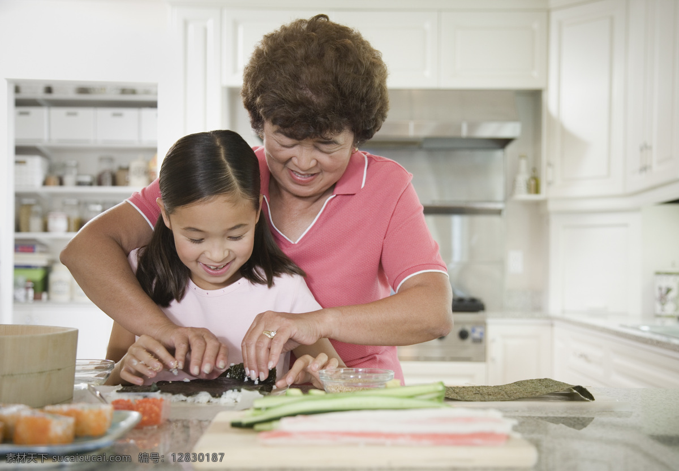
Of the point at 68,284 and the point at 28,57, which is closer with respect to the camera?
the point at 28,57

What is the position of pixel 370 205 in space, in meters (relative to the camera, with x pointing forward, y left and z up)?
(1.34, -0.07, 0.07)

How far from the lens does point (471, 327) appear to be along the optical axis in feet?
10.0

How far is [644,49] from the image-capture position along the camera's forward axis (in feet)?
8.86

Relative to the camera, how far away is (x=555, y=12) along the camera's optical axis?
10.5 ft

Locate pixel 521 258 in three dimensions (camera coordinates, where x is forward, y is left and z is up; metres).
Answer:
(3.65, -1.20, -0.15)

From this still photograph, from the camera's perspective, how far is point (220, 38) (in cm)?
327

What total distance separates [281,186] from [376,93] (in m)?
0.35

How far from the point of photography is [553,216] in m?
3.40

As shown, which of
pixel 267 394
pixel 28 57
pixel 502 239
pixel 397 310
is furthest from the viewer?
pixel 502 239

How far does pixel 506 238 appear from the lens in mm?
3643

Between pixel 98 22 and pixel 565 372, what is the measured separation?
11.0 ft

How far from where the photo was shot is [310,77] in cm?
112

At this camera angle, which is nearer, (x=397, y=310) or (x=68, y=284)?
(x=397, y=310)

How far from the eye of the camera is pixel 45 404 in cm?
69

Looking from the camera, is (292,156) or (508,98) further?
(508,98)

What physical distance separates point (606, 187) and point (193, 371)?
272 cm

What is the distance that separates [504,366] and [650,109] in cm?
152

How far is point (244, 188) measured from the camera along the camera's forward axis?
1169 millimetres

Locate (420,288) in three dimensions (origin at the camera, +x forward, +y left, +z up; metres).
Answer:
(1.13, -0.16, -0.11)

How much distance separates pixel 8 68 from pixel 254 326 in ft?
9.42

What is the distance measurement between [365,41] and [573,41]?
7.97ft

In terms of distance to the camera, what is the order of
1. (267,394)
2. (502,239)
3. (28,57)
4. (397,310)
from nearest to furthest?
(267,394)
(397,310)
(28,57)
(502,239)
